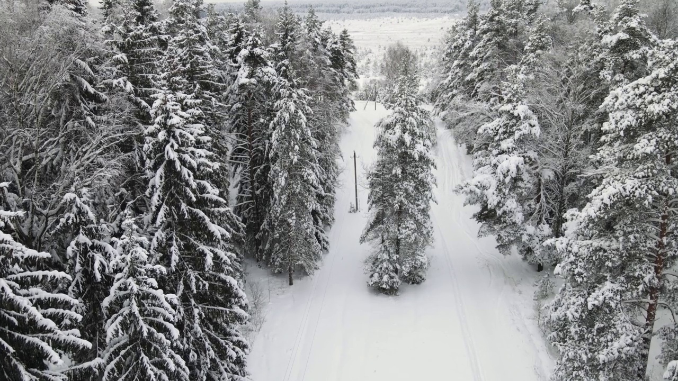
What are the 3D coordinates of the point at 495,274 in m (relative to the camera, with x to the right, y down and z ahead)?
(9.07, 4.87, 21.47)

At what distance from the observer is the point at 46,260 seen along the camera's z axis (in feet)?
31.2

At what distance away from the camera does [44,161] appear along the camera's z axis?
12.3 metres

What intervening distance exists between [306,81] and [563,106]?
15610 millimetres

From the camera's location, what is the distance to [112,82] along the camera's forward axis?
1420cm

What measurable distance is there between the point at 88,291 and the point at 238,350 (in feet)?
17.0

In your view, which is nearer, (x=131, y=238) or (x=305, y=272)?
(x=131, y=238)

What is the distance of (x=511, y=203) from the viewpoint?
18500 millimetres

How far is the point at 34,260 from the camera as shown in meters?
7.32

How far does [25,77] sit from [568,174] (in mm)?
23539

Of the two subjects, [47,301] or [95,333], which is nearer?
[47,301]

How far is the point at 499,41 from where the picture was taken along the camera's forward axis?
29.3 meters

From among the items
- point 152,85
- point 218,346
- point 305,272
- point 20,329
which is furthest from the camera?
point 305,272

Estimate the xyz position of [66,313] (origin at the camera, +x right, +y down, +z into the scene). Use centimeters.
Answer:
(-555, 250, 754)

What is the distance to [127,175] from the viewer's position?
1452 cm

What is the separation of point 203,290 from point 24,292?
5.29 m

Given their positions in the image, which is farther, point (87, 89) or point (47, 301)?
point (87, 89)

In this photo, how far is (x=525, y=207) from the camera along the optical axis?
64.6ft

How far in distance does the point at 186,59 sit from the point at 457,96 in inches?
1031

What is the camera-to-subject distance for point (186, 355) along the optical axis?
37.7 ft

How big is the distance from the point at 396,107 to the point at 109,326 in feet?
48.3

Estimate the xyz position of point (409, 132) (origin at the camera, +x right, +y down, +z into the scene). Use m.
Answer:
(3.45, -2.88, 18.22)

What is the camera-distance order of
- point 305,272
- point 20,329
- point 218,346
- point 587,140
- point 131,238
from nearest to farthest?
point 20,329 < point 131,238 < point 218,346 < point 587,140 < point 305,272
